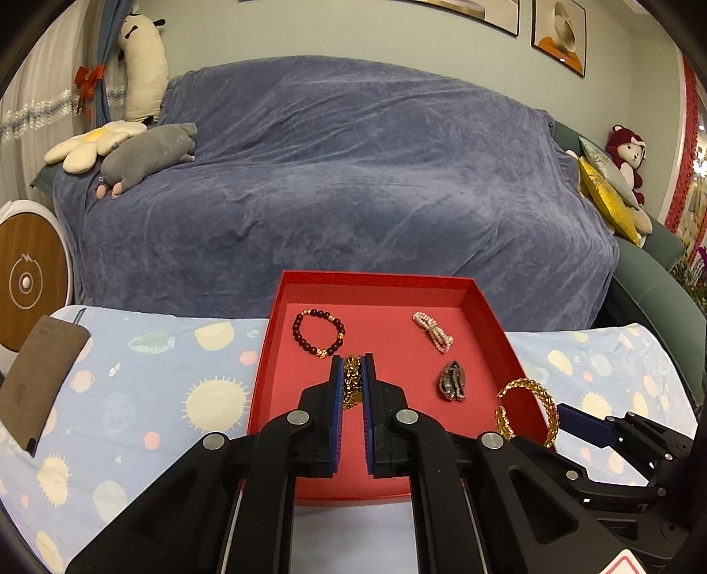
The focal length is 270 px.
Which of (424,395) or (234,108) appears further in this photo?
(234,108)

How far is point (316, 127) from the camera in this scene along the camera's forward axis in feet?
2.837

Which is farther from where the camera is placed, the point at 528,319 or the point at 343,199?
the point at 528,319

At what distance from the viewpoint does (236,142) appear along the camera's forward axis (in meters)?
0.889

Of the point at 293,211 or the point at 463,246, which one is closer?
the point at 293,211

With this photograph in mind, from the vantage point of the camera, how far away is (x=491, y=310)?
11.15 inches

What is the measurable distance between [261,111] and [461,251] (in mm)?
948

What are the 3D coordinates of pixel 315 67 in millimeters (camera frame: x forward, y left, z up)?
(901, 179, 1031)

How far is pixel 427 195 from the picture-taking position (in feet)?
2.319

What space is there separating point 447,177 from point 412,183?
0.198m

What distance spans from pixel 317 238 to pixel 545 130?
4.596 feet

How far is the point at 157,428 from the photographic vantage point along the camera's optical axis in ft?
0.600

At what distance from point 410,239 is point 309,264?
26.5cm

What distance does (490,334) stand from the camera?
0.282 metres

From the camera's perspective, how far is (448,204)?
0.695m

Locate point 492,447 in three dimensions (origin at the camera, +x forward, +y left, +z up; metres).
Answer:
(0.061, -0.038, -0.042)

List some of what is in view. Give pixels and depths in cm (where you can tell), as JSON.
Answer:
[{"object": "gold cuff bracelet", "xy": [528, 409]}, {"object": "red tray", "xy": [496, 330], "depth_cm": 27.0}, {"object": "gold chain", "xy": [352, 383]}, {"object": "blue-covered sofa", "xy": [336, 177], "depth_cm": 73.4}, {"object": "dark brooch", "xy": [453, 380], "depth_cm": 25.2}, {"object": "dark bead bracelet", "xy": [318, 331]}]

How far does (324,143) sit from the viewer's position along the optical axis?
2.866 ft
